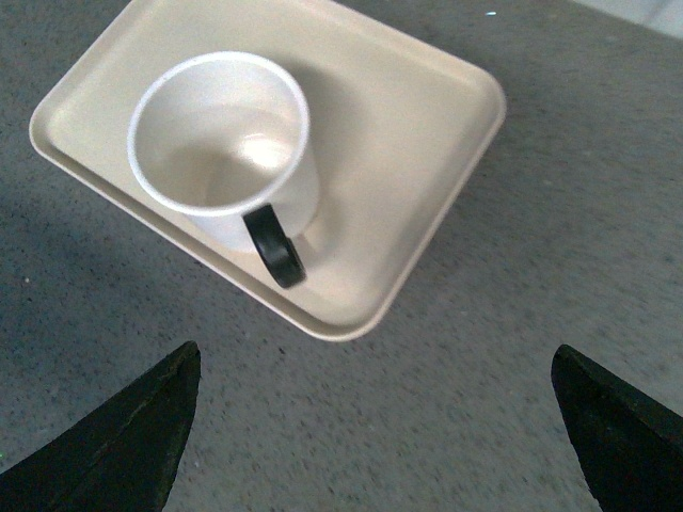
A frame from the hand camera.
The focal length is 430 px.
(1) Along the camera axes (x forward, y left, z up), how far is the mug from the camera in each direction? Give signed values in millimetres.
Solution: (295, 85, 78)
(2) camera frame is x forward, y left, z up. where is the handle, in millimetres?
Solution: (211, 33, 5)
